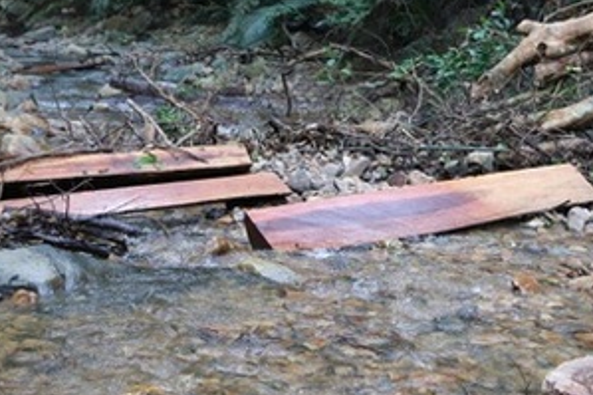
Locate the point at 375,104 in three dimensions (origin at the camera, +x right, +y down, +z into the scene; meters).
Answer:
(0.79, -0.92, 8.13)

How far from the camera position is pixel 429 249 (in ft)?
13.8

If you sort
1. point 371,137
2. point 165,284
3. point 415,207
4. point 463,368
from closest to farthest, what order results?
1. point 463,368
2. point 165,284
3. point 415,207
4. point 371,137

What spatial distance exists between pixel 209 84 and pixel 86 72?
260 centimetres

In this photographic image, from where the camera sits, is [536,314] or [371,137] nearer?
[536,314]

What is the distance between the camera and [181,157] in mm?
5402

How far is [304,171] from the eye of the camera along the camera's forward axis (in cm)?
551

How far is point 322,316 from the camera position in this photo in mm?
3328

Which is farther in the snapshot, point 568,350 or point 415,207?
point 415,207

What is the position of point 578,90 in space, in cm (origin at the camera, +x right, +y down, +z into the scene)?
(219, -83, 624)

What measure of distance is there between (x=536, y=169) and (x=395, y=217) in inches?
43.0

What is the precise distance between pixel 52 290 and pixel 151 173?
1.74 m

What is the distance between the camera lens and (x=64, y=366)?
2.84 m

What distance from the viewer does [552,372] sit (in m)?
2.57

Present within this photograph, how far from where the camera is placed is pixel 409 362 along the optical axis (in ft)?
9.51

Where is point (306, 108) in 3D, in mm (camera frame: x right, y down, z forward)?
(123, -996, 9264)

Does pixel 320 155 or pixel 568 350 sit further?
pixel 320 155

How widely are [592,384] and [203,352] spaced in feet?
4.31

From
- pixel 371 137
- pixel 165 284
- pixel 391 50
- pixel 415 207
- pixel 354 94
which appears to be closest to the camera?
pixel 165 284

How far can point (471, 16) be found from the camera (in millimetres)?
10435

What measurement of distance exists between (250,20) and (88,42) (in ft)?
14.3

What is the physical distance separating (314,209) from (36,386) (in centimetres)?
202

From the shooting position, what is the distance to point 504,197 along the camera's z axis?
4624 millimetres
